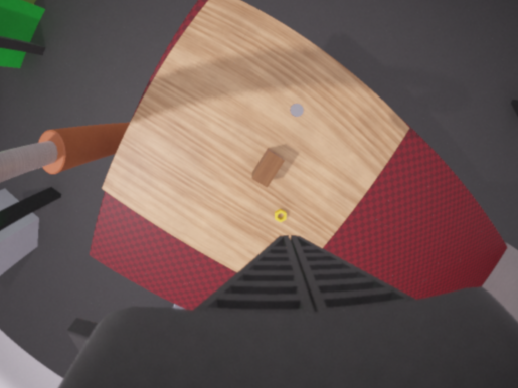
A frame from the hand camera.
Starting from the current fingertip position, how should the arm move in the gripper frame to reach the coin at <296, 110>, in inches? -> I can touch the coin at <296, 110> with my fingertips by moving 1.8 inches right, 2.7 inches up and 11.8 inches forward.
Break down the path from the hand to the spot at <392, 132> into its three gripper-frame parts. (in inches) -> In the end effector's own frame, reaching the spot at <392, 132> takes a move of 9.0 inches right, 1.7 inches up and 12.0 inches forward.
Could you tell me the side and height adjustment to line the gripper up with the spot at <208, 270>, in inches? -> In the wrist camera view, aligning the jaws with the spot at <208, 270> takes a move of 4.3 inches left and 9.0 inches down.
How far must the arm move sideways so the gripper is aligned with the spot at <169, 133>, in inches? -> In the left-right direction, the spot at <169, 133> is displaced from the claw by 6.3 inches left.
